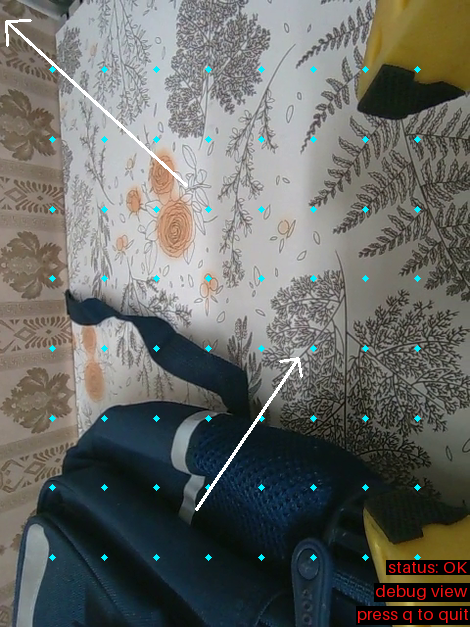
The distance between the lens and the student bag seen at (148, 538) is 167 mm.
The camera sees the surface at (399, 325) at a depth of 170 mm.
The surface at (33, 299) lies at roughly 398 mm from the camera.
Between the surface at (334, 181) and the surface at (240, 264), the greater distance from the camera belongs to the surface at (240, 264).
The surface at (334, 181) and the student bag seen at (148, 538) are 186 mm apart.
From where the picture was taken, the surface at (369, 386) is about 181 mm away.
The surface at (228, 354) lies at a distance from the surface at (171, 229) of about 99 mm.
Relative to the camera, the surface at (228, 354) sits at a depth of 242 mm.
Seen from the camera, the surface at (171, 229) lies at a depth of 272 mm.
